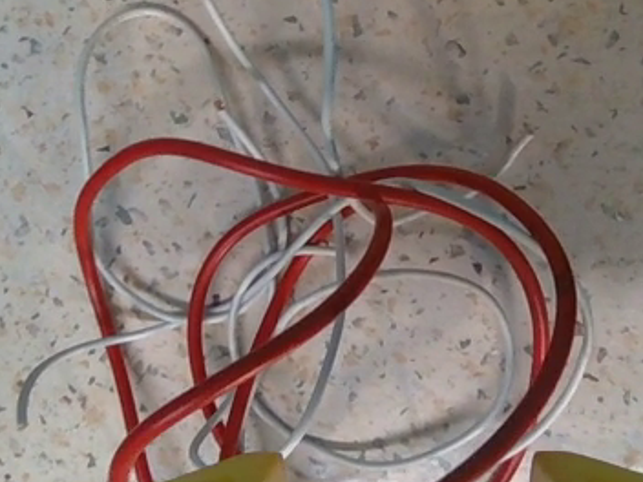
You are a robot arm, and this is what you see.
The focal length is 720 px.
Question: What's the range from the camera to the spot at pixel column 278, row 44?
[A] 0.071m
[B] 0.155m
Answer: B

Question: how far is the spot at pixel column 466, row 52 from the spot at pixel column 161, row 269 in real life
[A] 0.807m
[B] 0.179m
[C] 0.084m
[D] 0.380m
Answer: C

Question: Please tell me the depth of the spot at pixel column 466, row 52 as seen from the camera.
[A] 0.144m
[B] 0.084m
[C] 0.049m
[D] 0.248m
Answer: A

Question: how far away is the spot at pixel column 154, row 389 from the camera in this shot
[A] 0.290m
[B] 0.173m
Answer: B

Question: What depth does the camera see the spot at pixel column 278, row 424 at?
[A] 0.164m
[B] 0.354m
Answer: A

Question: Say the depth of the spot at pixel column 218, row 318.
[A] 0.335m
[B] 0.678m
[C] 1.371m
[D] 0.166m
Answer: D

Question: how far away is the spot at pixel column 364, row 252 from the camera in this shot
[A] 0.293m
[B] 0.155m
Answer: B

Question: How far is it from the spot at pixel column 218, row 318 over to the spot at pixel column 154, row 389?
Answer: 0.024m

